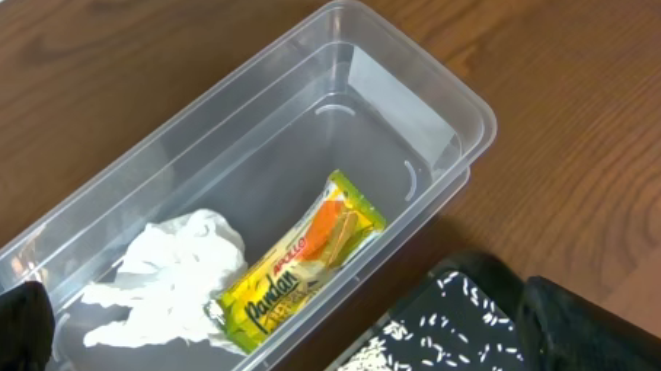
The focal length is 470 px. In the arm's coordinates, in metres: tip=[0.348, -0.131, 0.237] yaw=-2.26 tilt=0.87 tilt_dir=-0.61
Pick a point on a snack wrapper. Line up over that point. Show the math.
Snack wrapper: at (294, 266)
Where the gripper would land: (309, 356)
Offset right in the picture ≈ -0.008 m
Offset up in the picture ≈ 0.057 m
Picture right, in the arm's axes = (cos(yaw), sin(yaw)) = (cos(-2.26), sin(-2.26)) = (-0.636, -0.772)
Picture up, in the arm's axes = (-sin(yaw), cos(yaw)) = (0.772, -0.636)
Move = offset right × picture right + offset up × picture up = -0.008 × (-0.636, -0.772) + 0.057 × (0.772, -0.636) = (0.049, -0.030) m
New position = tip + move = (0.348, -0.131) + (0.049, -0.030) = (0.397, -0.161) m
Length of the move = √(0.049² + (-0.030)²) = 0.057 m
Already lined up (within 0.02 m)? 0.057 ≥ 0.02, so no
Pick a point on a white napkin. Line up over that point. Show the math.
White napkin: at (171, 274)
Where the gripper would land: (309, 356)
Offset right in the picture ≈ -0.090 m
Offset up in the picture ≈ 0.050 m
Picture right, in the arm's axes = (cos(yaw), sin(yaw)) = (cos(-2.26), sin(-2.26)) = (-0.636, -0.772)
Picture up, in the arm's axes = (-sin(yaw), cos(yaw)) = (0.772, -0.636)
Move = offset right × picture right + offset up × picture up = -0.090 × (-0.636, -0.772) + 0.050 × (0.772, -0.636) = (0.096, 0.038) m
New position = tip + move = (0.348, -0.131) + (0.096, 0.038) = (0.444, -0.093) m
Length of the move = √(0.096² + 0.038²) = 0.103 m
Already lined up (within 0.02 m)? 0.103 ≥ 0.02, so no
